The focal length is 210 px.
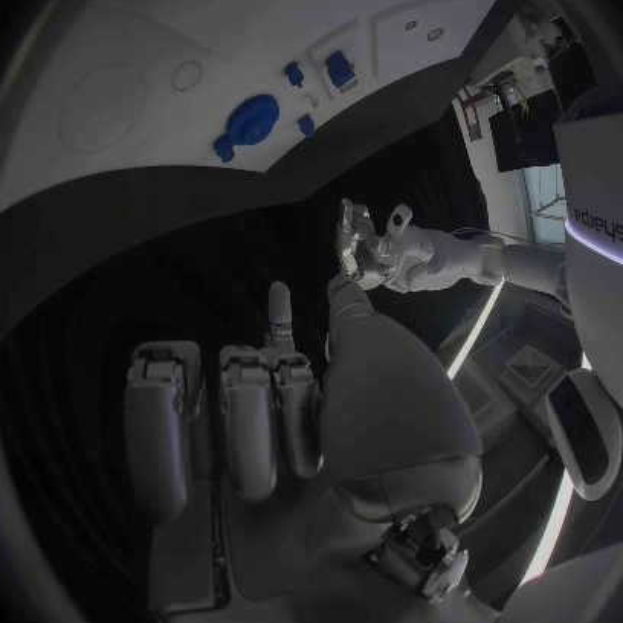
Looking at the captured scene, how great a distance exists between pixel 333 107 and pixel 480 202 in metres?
1.84

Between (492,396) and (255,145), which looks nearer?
(255,145)

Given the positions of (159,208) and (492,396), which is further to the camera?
(492,396)

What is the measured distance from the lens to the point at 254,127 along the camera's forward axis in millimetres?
185

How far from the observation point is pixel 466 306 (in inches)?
51.10

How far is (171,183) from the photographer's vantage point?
0.20 metres

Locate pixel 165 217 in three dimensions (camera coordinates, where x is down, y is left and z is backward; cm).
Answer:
(-11.7, 22.3, -26.0)

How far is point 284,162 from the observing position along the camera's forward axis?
374 millimetres

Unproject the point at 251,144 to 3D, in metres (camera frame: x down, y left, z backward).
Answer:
(-0.156, 0.072, -0.207)

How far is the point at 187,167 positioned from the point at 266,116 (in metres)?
0.10

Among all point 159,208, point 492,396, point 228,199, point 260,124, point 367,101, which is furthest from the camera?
point 492,396

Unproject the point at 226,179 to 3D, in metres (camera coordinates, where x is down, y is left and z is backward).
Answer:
(-0.173, 0.139, -0.296)

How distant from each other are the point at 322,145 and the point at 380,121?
0.506ft

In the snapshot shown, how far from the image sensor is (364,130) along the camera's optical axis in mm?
412

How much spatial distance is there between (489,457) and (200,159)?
256.8 centimetres

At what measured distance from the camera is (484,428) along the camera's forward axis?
151.8 cm

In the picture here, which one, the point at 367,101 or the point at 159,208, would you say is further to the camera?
the point at 367,101

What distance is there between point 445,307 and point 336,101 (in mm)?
1313

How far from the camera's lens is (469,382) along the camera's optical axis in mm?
1894

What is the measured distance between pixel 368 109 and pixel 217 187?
295mm

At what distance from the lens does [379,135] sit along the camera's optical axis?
0.49 metres

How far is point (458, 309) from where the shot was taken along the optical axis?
1.27m

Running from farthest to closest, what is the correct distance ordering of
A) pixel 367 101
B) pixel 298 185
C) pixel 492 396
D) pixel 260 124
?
pixel 492 396 → pixel 298 185 → pixel 367 101 → pixel 260 124
